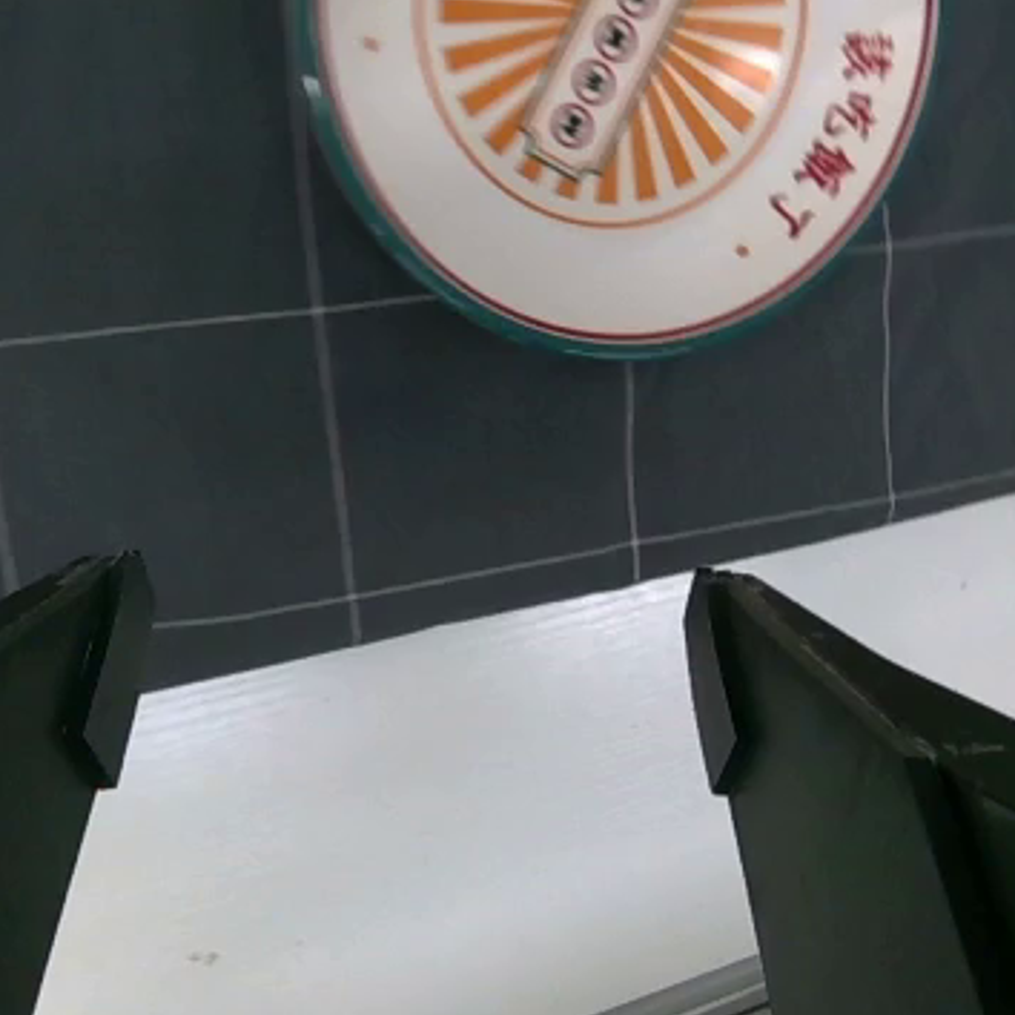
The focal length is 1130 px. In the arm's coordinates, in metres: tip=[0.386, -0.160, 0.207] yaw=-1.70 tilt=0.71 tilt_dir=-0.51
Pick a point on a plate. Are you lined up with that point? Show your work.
Plate: pixel (617, 10)
Spot straight below the gripper: (240, 377)
Error right in the image ~ 0.112 m
Error up in the image ~ 0.105 m
Image right, in the arm's axes = (cos(yaw), sin(yaw)) = (cos(-1.70), sin(-1.70)) = (-0.129, -0.992)
Image up, in the arm's axes = (-sin(yaw), cos(yaw)) = (0.992, -0.129)
Move = error right * image right + error up * image up = 0.112 * (-0.129, -0.992) + 0.105 * (0.992, -0.129) = (0.090, -0.125) m
Goal = tip + move = (0.386, -0.160) + (0.090, -0.125) = (0.476, -0.285) m
Distance to move = sqrt(0.090**2 + (-0.125)**2) = 0.154 m
Lined up (within 0.02 m)? 0.154 >= 0.02, so no
